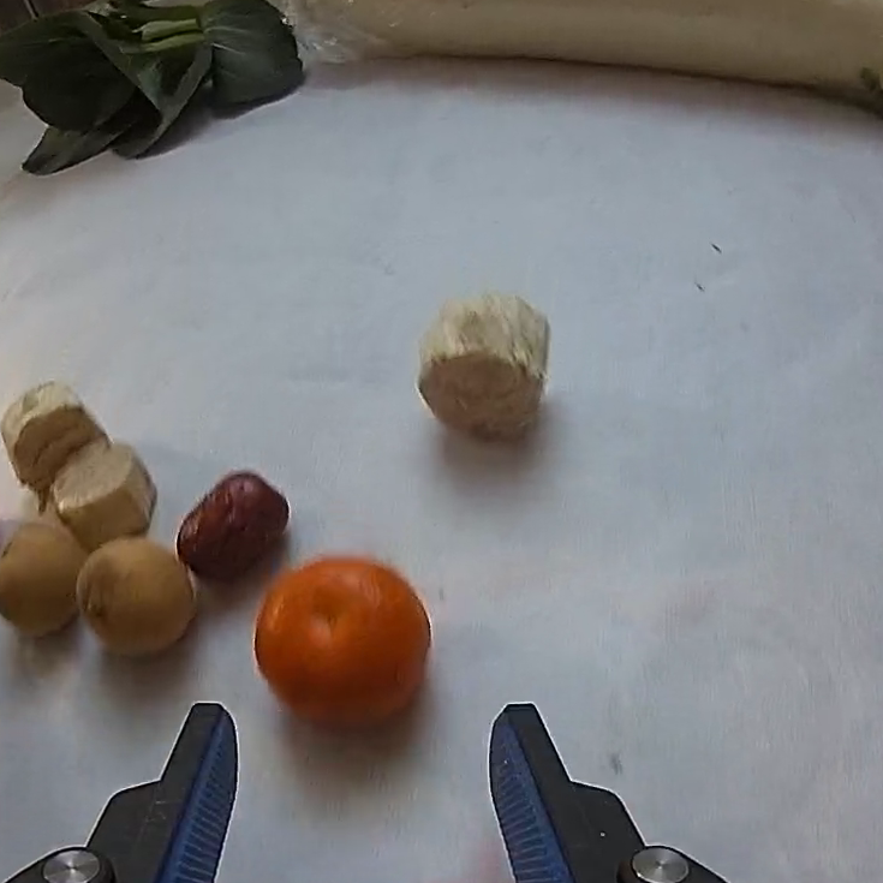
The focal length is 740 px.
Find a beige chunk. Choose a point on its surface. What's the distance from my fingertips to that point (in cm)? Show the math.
Where the fingertips would meet: pixel (356, 743), depth ≈ 12.9 cm
Beige chunk: pixel (481, 356), depth ≈ 15.8 cm
Forward = object depth − fingertip depth = 15.8 − 12.9 = 2.9 cm
Right of the fingertips ≈ 2.8 cm
Down from the fingertips ≈ -7.7 cm
Straight-line distance = √(forward² + right² + down²) = √(2.9² + 2.8² + (-7.7)²) = 8.7 cm
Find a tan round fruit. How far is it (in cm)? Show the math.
Position in the image: (135, 589)
Edges: (101, 546), (171, 644)
Size in the image = √((171 − 101)² + (644 − 546)²) = 120 px
Physical size ≈ 2.7 cm
Distance = focal length × physical size / size in the image = 740 × 2.7 / 120 = 16.7 cm
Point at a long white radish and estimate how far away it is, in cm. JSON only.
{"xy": [708, 4], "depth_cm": 21.5}
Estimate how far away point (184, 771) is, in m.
0.097
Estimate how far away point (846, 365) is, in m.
0.163
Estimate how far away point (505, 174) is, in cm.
23.4
